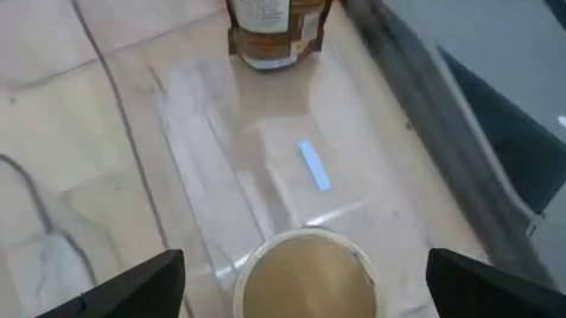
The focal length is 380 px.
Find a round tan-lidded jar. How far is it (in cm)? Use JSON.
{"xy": [309, 306], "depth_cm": 14.8}
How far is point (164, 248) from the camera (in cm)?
26.1
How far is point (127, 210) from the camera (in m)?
0.267
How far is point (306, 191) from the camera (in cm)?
27.2
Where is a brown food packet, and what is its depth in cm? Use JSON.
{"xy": [278, 10], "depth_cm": 23.6}
